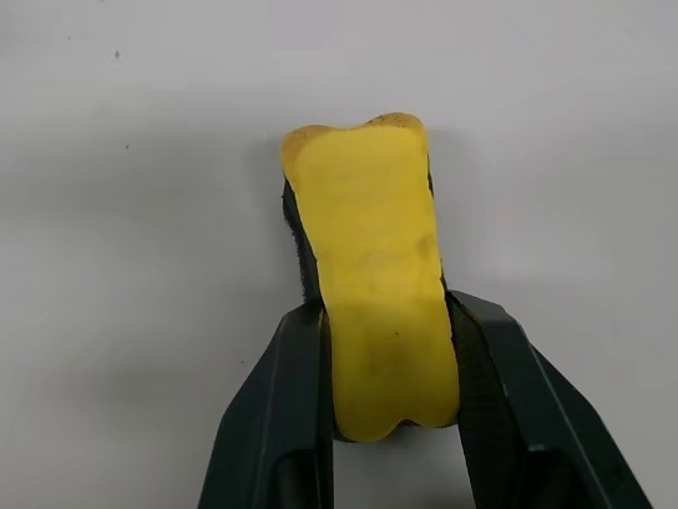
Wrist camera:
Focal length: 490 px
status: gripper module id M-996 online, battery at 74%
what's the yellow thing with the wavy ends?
it looks like a small board eraser with a soft yellow top.
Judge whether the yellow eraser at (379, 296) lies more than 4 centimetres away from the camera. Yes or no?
Yes
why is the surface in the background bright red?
it isn't red, the surface is a pale greyish white.
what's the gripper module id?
the gripper module id is M-996.
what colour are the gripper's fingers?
black
